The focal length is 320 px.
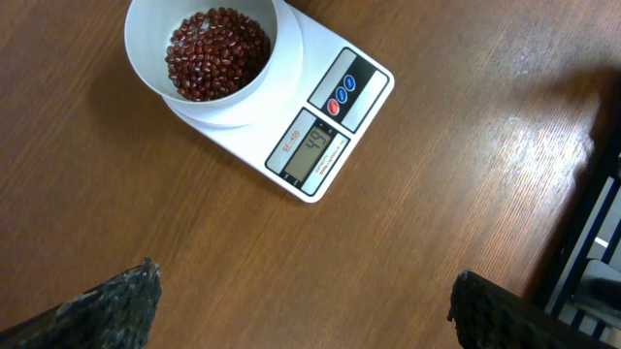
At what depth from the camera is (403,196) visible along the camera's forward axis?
0.314 meters

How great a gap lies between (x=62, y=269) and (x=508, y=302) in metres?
0.378

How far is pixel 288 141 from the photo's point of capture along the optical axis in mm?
298

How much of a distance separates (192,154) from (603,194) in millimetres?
399

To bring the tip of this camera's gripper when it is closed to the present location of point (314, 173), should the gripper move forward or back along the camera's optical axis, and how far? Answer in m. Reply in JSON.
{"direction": "forward", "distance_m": 0.204}

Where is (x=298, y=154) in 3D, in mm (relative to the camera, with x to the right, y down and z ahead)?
(-12, -20, 298)

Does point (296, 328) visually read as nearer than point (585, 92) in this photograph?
Yes

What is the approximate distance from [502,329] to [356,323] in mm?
248

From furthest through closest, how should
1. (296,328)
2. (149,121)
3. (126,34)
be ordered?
(149,121)
(296,328)
(126,34)

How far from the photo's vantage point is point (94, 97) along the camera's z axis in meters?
0.326

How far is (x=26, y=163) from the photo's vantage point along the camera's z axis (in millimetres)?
318

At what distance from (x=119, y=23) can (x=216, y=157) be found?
0.599 ft

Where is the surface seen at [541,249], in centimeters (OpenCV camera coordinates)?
(22.8, 7.4, 30.8)

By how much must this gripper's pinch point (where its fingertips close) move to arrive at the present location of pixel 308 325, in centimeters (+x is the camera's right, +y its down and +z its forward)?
(-0.2, 11.0, 20.5)

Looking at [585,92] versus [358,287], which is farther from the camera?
[585,92]

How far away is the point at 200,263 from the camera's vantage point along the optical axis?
0.307 meters

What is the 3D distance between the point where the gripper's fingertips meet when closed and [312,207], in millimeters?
217

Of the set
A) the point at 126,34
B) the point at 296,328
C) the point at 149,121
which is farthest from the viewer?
the point at 149,121

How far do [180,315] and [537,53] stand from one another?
1.480 ft

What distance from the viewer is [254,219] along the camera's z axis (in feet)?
1.021

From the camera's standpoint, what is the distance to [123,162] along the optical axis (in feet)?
1.043

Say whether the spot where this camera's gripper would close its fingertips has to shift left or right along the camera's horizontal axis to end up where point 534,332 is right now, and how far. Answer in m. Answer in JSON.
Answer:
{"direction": "right", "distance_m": 0.048}

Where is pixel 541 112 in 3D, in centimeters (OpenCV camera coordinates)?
(23.9, -6.5, 32.3)

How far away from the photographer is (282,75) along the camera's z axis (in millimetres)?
291

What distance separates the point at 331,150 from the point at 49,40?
32.3 centimetres

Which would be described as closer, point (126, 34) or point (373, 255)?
point (126, 34)

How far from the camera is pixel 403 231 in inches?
12.21
